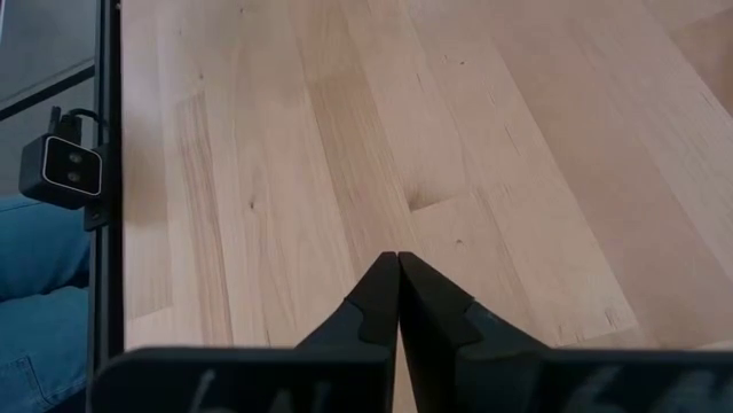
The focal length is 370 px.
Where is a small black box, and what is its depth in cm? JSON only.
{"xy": [60, 165], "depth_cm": 28.6}
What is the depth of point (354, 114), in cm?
27.9
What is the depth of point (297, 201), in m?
0.27
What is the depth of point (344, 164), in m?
0.27
